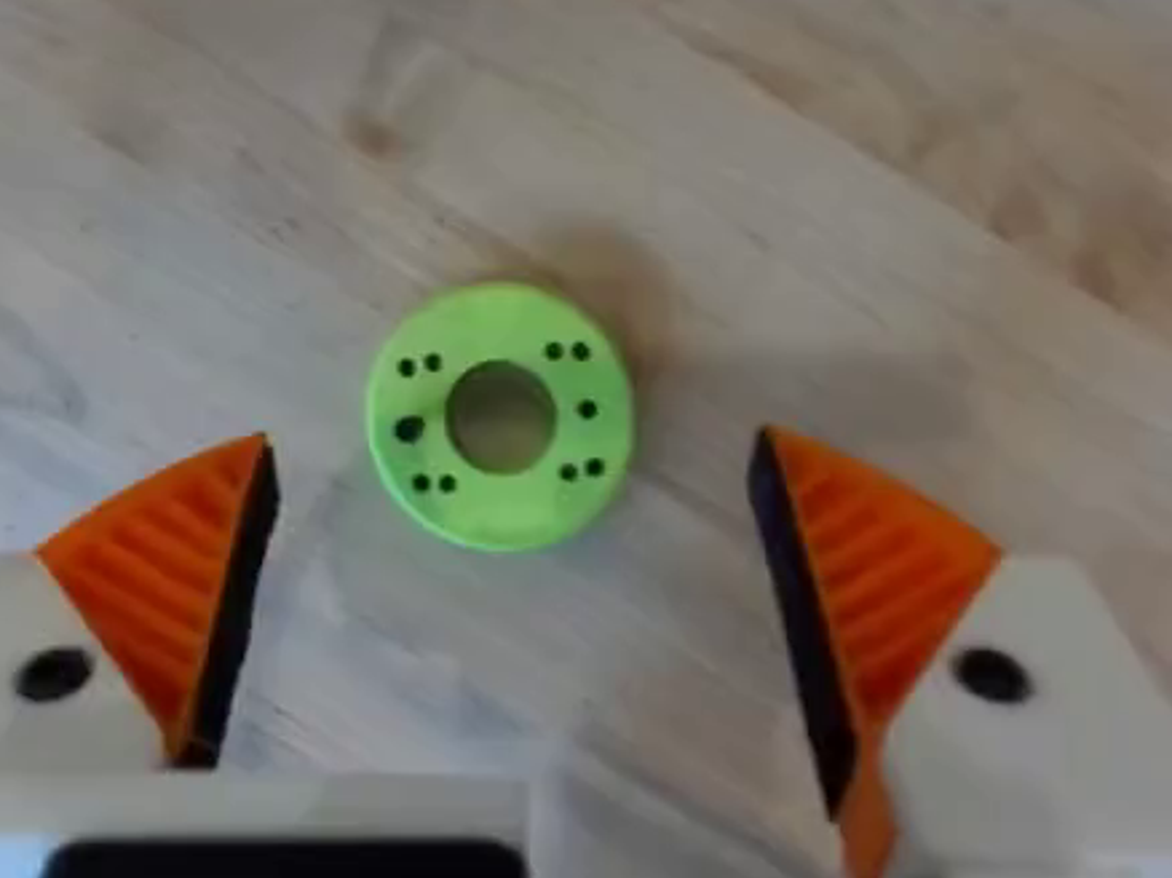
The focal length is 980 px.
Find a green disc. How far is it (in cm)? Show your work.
Location: (496, 335)
Edge pixels: (367, 417), (632, 417)
Size in the image = 632 - 367 = 265 px
Actual size ~ 8.6 cm
Distance from the camera = focal length * actual size / size in the image = 980 * 8.6 / 265 = 31.8 cm
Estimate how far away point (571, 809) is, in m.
0.340
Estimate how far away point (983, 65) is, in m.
0.331
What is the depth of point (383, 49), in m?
0.335
